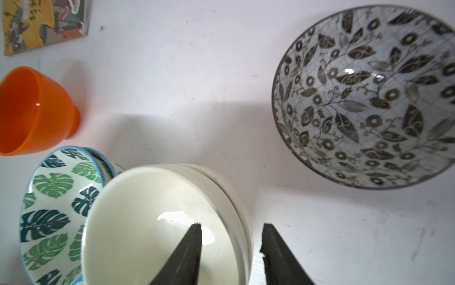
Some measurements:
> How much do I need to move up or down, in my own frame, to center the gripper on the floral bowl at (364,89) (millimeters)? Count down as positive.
-62
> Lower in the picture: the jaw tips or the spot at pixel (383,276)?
the spot at pixel (383,276)
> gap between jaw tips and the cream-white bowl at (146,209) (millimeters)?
70
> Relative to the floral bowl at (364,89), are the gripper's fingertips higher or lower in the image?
lower
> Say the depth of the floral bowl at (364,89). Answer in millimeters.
146
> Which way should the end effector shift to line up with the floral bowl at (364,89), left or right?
right
